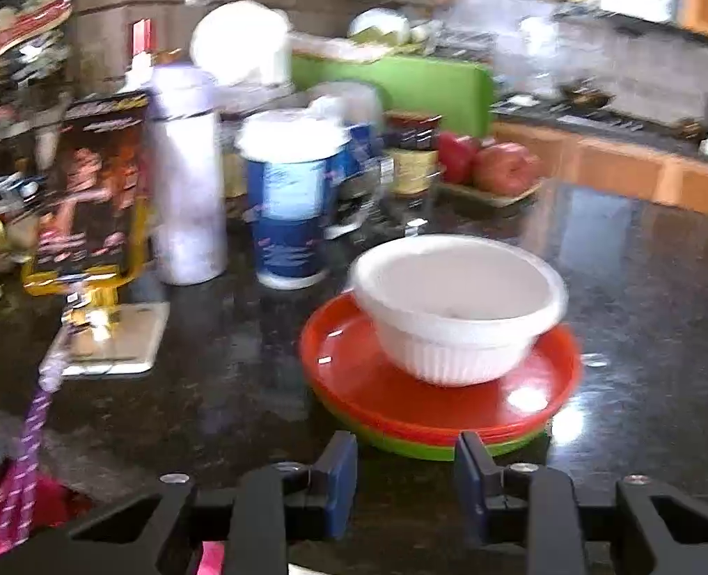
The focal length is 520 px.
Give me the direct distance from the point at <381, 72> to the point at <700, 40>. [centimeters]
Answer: ~256.7 centimetres
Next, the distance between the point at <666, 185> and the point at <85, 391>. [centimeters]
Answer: ~297.4 centimetres
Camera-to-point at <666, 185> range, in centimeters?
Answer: ~249.7 centimetres
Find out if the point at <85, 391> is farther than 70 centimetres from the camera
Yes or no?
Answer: No
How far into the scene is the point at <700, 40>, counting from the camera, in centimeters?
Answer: ~220.3 centimetres
